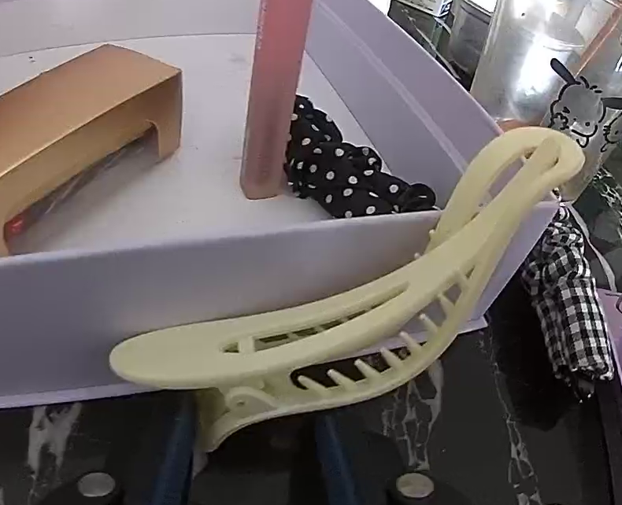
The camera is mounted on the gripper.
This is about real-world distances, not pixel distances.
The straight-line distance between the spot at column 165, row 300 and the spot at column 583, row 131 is 17.5 centimeters.
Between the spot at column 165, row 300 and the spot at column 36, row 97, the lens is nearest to the spot at column 165, row 300.
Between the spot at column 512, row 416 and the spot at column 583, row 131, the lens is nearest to the spot at column 512, row 416.
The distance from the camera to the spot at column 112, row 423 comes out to 11.6 centimeters.
